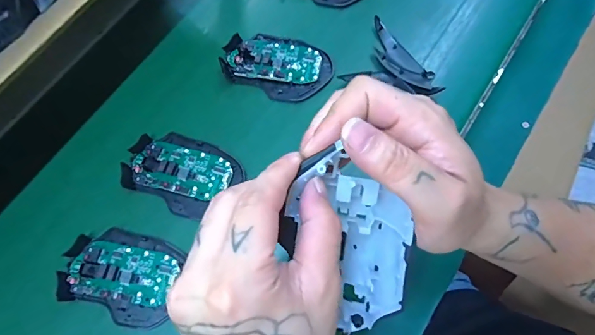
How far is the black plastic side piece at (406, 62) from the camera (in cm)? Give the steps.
Edge pixels: (374, 18), (444, 89)
Physical span ≈ 10.5 cm
Span in the image = √((444 - 374)² + (89 - 18)²) = 100 px
Focal length ≈ 370 px
Depth = focal length × physical span / span in the image = 370 × 10.5 / 100 = 38.9 cm
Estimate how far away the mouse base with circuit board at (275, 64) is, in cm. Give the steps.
Edge pixels: (228, 41), (326, 85)
Physical span ≈ 11.5 cm
Span in the image = √((326 - 228)² + (85 - 41)²) = 107 px
Depth = focal length × physical span / span in the image = 370 × 11.5 / 107 = 39.8 cm
